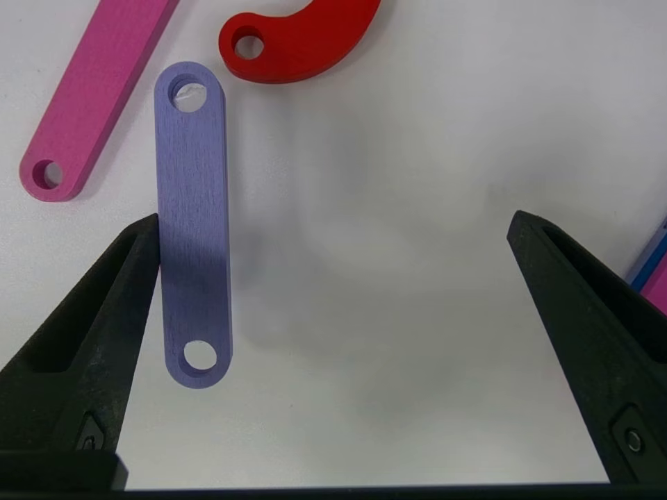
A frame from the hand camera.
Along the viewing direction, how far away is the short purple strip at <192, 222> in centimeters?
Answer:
Approximately 12.0 cm
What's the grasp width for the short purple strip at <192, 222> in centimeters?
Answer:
Approximately 1.9 cm
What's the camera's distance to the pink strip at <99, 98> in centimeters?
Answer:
Approximately 13.6 cm
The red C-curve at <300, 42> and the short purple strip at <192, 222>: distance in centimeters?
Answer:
Approximately 6.5 cm
